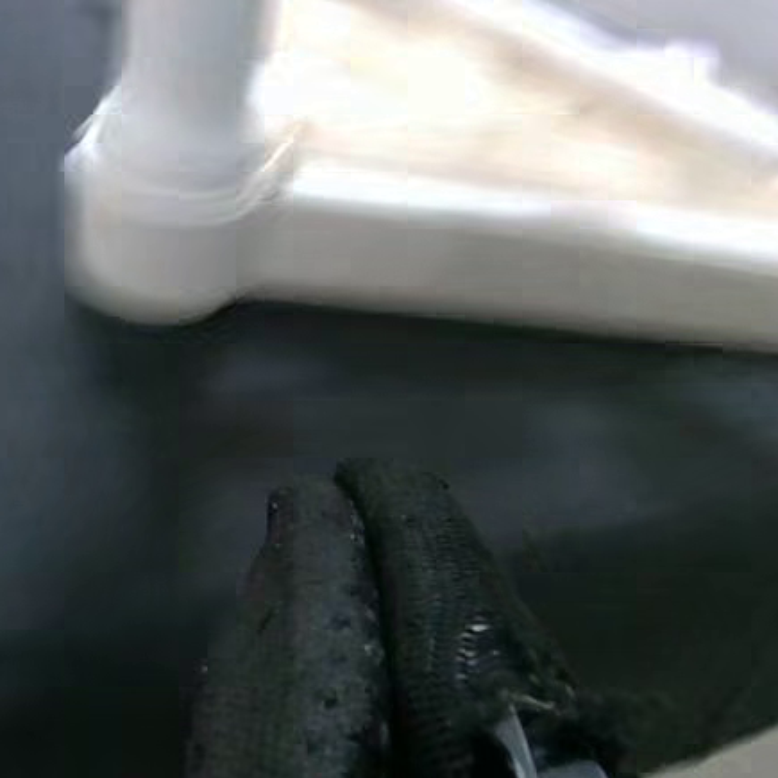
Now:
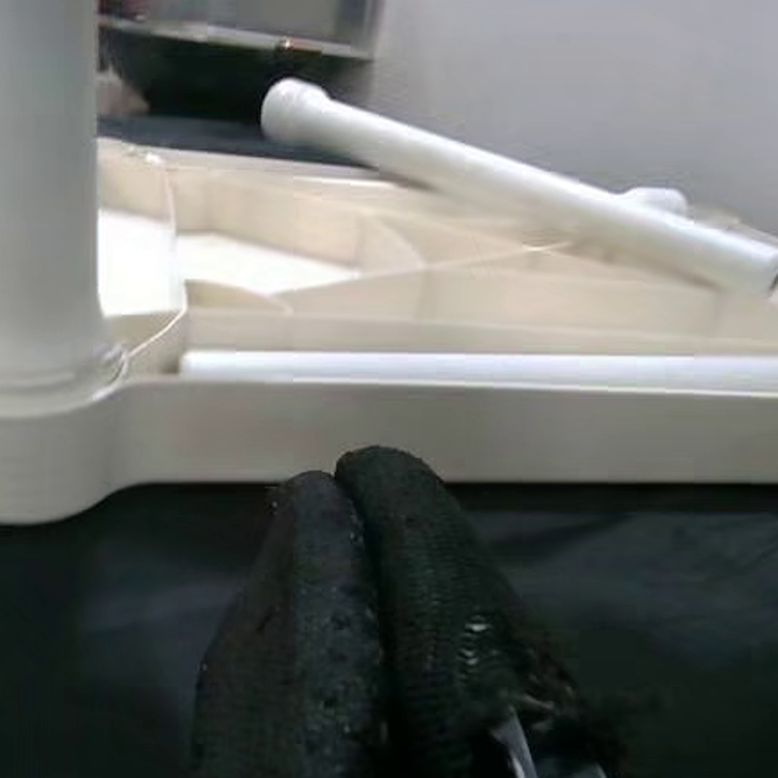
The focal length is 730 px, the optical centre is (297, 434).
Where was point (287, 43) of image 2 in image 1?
out of view
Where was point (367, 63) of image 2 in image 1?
out of view
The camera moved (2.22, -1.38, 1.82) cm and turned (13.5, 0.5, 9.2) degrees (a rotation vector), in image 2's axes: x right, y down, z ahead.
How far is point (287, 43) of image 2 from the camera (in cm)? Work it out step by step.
In image 1: out of view, so can't triangulate
Depth ≈ 90.6 cm
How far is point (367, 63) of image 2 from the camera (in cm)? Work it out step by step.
In image 1: out of view, so can't triangulate
Depth ≈ 94.0 cm
